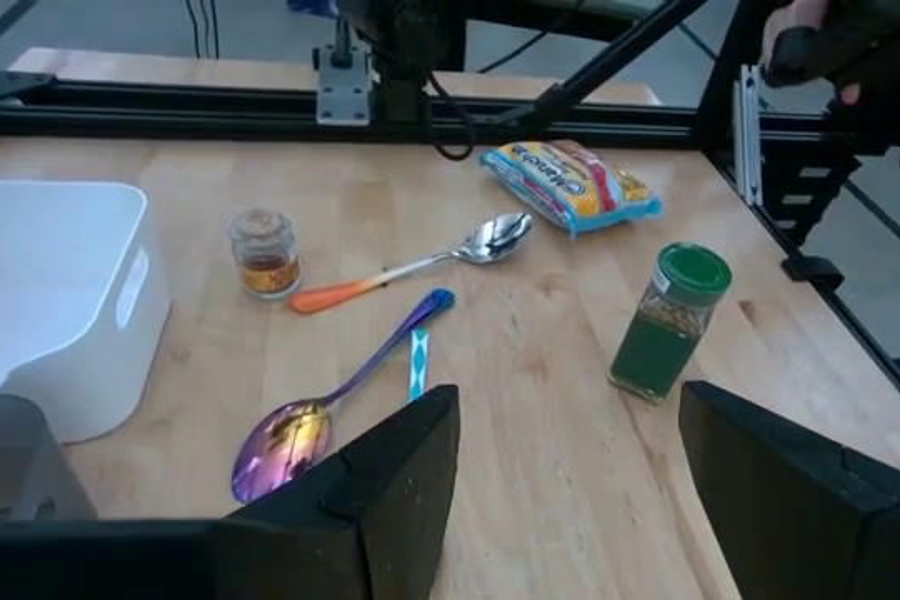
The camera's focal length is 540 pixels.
Prompt: Is `depth(the iridescent spoon at x=285, y=447) - depth(the yellow packet at x=574, y=180)` negative or positive?
Response: negative

Prompt: Suppose you skip the iridescent spoon at x=285, y=447 except when it is farther from the camera than the yellow packet at x=574, y=180. Do you skip the iridescent spoon at x=285, y=447?
Response: yes

Prompt: If the green-capped herb jar at x=670, y=320 drifted to the left in the image, would it gain clearance from the orange-handled spoon at x=422, y=265?
Response: no

Prompt: To push the orange-handled spoon at x=422, y=265 away from the yellow packet at x=574, y=180, should I put my hand on the right or left side of the orange-handled spoon at x=422, y=265, as seen from the camera?
Response: right

Prompt: For a vector drawn from the yellow packet at x=574, y=180 to the iridescent spoon at x=285, y=447 in image coordinates, does its horizontal component point right or left?
Response: left

Prompt: To move the small spice jar at x=265, y=252 farther from the middle of the picture, which way would it have to go, right or left?
Response: left

